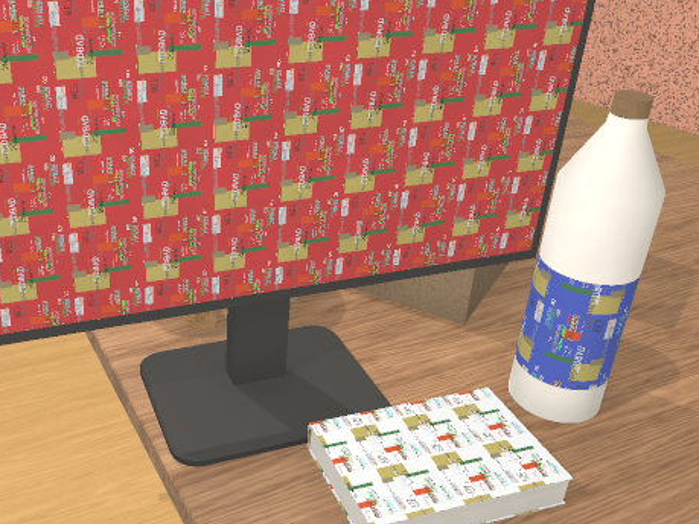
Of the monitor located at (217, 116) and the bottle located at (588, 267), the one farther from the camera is the bottle.
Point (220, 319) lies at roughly 90.6 cm from the camera.
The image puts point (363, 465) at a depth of 68.3 cm.
